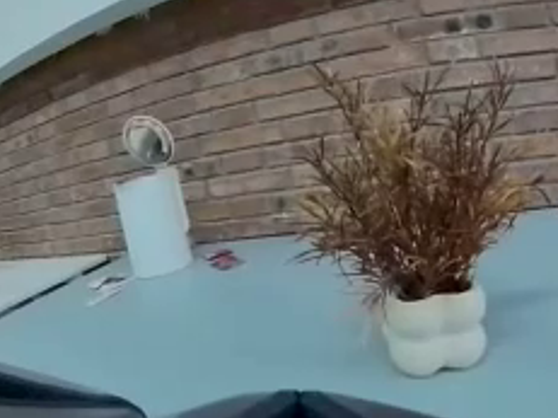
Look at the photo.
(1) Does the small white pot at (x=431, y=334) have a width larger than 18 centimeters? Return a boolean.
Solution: False
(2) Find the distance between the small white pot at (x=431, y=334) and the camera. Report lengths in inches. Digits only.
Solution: 11.5
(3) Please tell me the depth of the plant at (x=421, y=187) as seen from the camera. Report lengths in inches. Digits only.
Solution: 10.0
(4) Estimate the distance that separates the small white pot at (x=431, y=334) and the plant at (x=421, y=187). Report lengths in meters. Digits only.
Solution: 0.131
